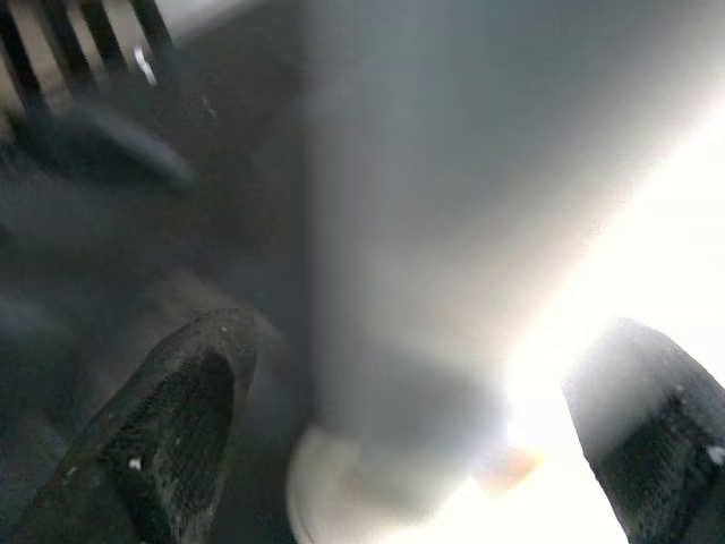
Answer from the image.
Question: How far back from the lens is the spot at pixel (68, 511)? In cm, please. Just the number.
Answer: 6

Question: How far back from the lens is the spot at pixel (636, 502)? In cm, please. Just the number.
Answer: 8

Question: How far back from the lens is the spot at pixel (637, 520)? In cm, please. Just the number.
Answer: 8

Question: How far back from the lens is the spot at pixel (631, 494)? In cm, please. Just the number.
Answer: 8

